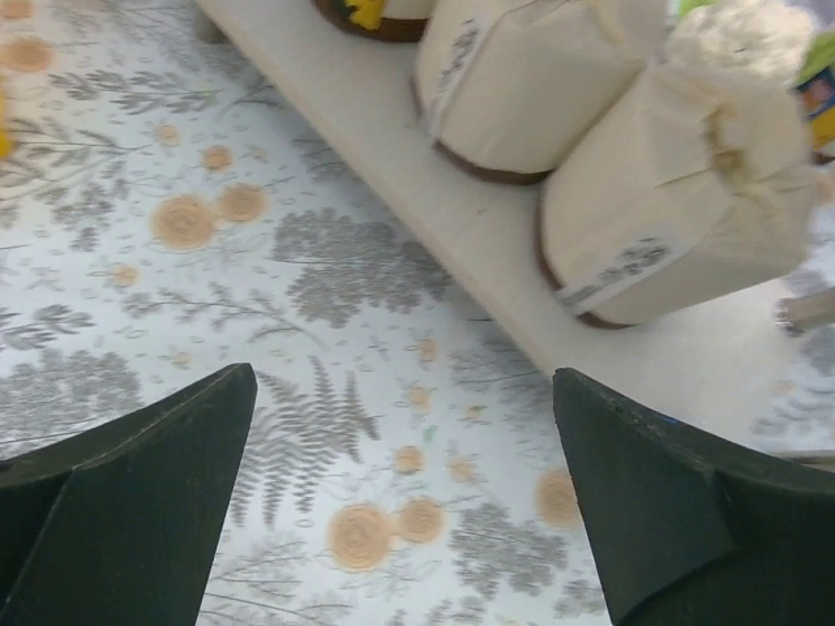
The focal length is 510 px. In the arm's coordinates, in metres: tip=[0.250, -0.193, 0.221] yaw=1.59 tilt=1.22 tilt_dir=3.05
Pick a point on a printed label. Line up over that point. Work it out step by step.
Printed label: pixel (656, 251)
Going straight down, the gripper lands at: (314, 439)
Error right in the image: about 0.138 m
Error up in the image: about 0.079 m
Image right, in the arm's axes = (cos(yaw), sin(yaw)) = (cos(1.59), sin(1.59)) = (-0.019, 1.000)
Image up, in the arm's axes = (-sin(yaw), cos(yaw)) = (-1.000, -0.019)
Move = error right * image right + error up * image up = 0.138 * (-0.019, 1.000) + 0.079 * (-1.000, -0.019) = (-0.082, 0.136) m
New position = tip + move = (0.250, -0.193) + (-0.082, 0.136) = (0.168, -0.057) m
Length of the move = sqrt((-0.082)^2 + 0.136^2) = 0.159 m
Lined up already (within 0.02 m)? 0.159 >= 0.02, so no
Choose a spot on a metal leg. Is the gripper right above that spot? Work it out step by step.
Metal leg: pixel (204, 33)
Going straight down, the gripper lands at: (314, 439)
Error right in the image: about -0.104 m
Error up in the image: about 0.293 m
Image right, in the arm's axes = (cos(yaw), sin(yaw)) = (cos(1.59), sin(1.59)) = (-0.019, 1.000)
Image up, in the arm's axes = (-sin(yaw), cos(yaw)) = (-1.000, -0.019)
Move = error right * image right + error up * image up = -0.104 * (-0.019, 1.000) + 0.293 * (-1.000, -0.019) = (-0.291, -0.110) m
New position = tip + move = (0.250, -0.193) + (-0.291, -0.110) = (-0.041, -0.303) m
Length of the move = sqrt((-0.291)^2 + (-0.110)^2) = 0.311 m
Lined up (within 0.02 m)? 0.311 >= 0.02, so no
